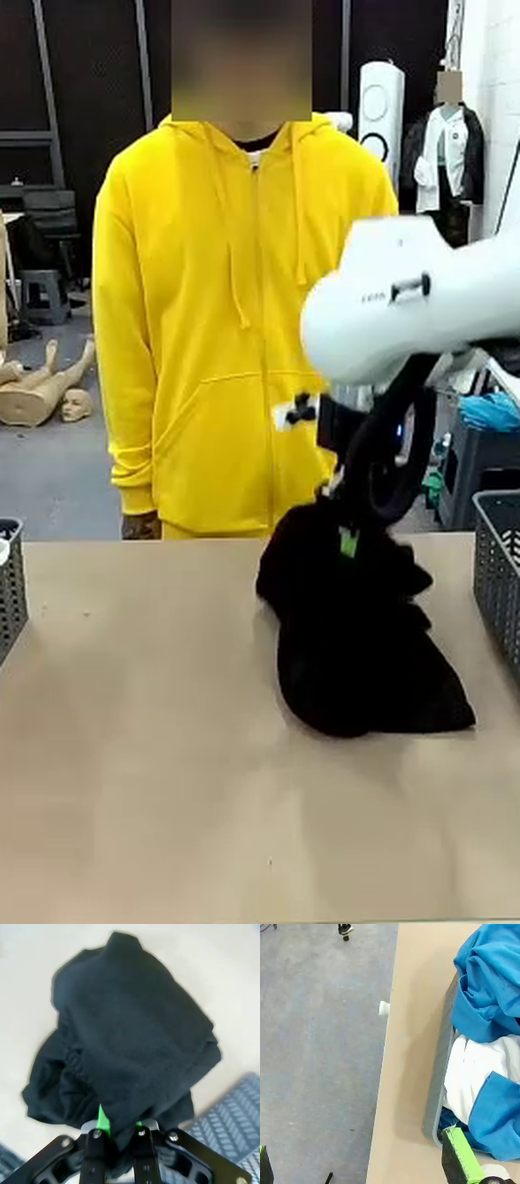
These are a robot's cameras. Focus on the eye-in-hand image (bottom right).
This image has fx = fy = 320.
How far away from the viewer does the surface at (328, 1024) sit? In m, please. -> 1.44
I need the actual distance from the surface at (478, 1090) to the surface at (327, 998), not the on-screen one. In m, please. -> 1.18
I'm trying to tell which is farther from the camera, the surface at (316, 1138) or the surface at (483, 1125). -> surface at (316, 1138)
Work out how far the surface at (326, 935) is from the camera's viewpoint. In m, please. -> 1.55
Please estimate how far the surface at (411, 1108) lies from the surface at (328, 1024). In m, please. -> 0.99
